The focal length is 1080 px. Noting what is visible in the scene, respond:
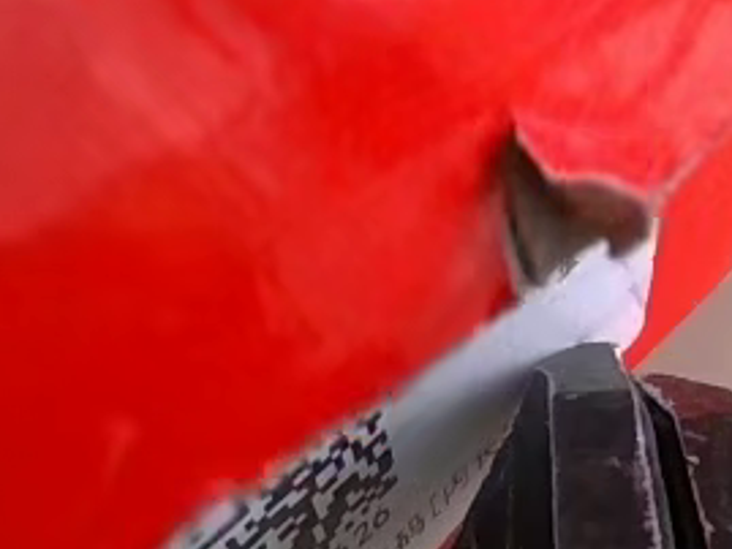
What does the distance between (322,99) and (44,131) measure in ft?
0.063

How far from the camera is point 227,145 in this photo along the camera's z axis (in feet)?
0.229

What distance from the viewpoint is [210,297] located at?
0.243 ft

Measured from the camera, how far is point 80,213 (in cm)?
6.7

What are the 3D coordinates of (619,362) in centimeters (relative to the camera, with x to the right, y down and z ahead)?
(2.1, 0.7, 8.8)

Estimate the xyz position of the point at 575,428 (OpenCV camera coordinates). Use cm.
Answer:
(1.5, 1.1, 7.5)

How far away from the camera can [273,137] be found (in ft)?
0.235

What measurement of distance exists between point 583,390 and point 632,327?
33 millimetres

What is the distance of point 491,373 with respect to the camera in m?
0.092

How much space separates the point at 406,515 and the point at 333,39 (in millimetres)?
46

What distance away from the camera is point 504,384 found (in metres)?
0.095

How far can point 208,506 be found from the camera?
0.079m

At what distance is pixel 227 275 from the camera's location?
0.242 ft

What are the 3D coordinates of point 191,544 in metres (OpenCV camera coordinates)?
(-0.013, 0.020, 0.081)

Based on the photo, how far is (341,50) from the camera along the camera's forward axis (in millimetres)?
72

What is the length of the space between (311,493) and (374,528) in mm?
13
